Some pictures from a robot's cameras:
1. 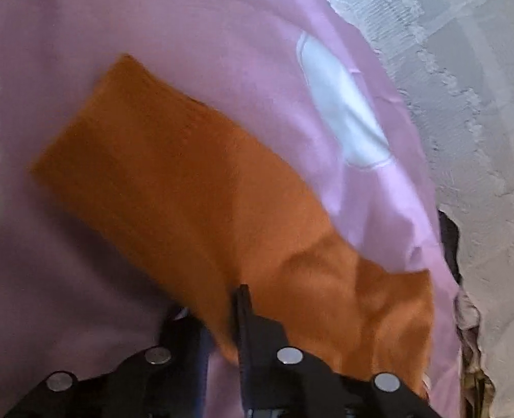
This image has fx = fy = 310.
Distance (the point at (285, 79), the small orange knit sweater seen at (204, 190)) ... 12.2 centimeters.
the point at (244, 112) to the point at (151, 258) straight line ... 9.1 centimeters.
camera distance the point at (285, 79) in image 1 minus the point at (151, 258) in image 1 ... 11.0 centimeters.
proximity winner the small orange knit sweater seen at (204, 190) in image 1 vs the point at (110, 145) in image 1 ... The point at (110, 145) in image 1.
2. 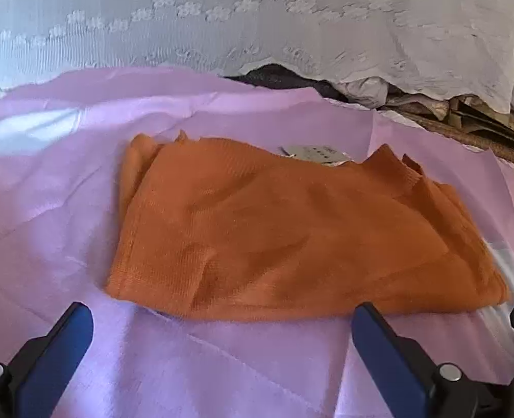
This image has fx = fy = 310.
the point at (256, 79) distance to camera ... 64.0 centimeters.
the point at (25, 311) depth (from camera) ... 12.8 centimeters.
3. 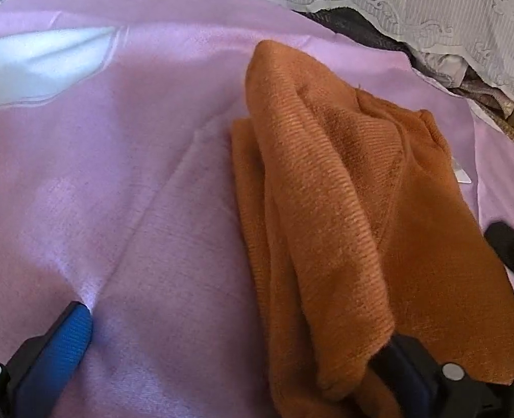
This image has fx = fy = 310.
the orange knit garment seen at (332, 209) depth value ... 8.7 centimeters.
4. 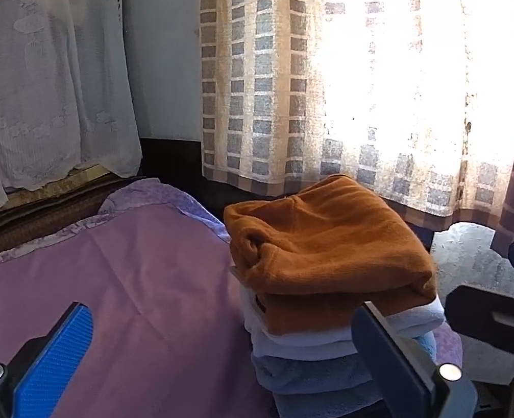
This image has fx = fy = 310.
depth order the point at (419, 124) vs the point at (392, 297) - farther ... The point at (419, 124).
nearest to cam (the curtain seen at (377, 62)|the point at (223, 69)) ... The curtain seen at (377, 62).
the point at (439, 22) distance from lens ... 41.2 centimeters.
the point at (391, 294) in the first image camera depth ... 19.3 centimeters.
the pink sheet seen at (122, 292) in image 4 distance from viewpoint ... 47.4 centimeters.
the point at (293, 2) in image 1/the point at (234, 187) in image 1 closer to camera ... The point at (234, 187) in image 1.
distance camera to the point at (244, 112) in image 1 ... 14.9 centimeters.
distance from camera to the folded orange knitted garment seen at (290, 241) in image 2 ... 21.0 centimeters.
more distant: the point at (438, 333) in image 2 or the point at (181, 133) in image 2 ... The point at (181, 133) in image 2.
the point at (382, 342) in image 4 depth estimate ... 9.1 centimeters.
